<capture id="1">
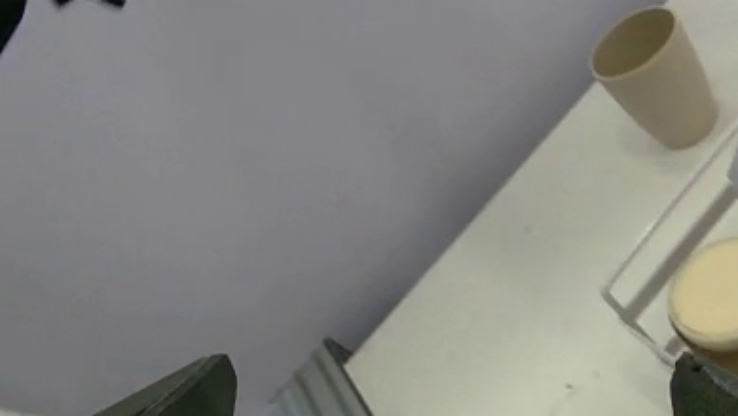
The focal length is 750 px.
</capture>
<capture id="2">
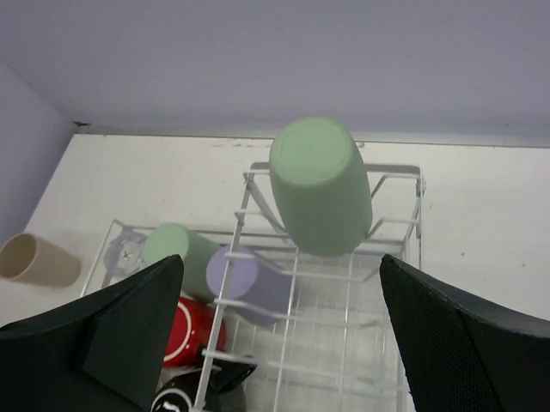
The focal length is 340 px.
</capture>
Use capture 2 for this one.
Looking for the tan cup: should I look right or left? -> Left
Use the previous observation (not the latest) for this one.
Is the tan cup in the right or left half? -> Right
